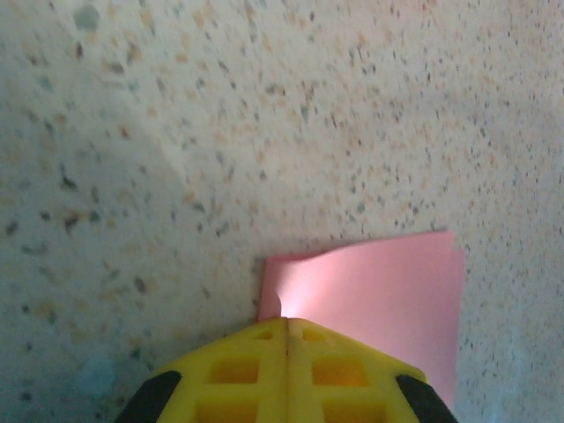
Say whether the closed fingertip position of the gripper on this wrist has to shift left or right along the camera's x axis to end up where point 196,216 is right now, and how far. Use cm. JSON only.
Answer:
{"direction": "left", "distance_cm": 2.1}

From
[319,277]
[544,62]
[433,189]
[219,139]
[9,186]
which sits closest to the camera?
[9,186]

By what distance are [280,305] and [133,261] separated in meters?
0.041

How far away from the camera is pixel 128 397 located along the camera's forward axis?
74 millimetres

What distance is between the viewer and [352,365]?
0.071 m

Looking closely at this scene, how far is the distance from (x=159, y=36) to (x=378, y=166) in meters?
0.075

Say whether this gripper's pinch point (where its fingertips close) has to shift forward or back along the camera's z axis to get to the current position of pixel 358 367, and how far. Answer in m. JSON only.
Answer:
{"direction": "back", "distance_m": 0.023}

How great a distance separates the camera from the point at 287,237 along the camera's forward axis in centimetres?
9.5

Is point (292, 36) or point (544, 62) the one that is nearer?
point (292, 36)

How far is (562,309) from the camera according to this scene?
0.219m

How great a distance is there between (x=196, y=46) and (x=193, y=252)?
48mm

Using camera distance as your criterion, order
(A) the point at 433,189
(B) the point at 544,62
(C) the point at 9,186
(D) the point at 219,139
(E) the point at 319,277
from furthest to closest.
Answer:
(B) the point at 544,62 > (A) the point at 433,189 > (E) the point at 319,277 > (D) the point at 219,139 > (C) the point at 9,186

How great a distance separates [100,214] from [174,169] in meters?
0.018

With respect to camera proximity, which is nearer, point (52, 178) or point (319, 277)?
point (52, 178)

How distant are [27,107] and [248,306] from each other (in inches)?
2.51

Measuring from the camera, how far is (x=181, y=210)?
78 mm

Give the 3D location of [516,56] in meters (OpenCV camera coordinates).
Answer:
(0.116, -0.076, 0.168)

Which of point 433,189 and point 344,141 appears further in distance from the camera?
point 433,189

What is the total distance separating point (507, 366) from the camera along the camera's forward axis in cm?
17.7

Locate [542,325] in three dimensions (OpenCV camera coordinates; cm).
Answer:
(15.5, 6.8, 20.1)

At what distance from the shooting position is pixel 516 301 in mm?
181

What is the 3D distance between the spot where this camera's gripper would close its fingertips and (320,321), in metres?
0.015

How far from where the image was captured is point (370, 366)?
0.218ft

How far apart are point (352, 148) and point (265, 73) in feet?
0.118

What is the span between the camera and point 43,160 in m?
0.063

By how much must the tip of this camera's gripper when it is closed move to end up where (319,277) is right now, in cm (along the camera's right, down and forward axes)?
(1.0, -1.4, 1.0)

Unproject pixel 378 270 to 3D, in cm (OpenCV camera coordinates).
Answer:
(3.3, 2.1, 11.7)
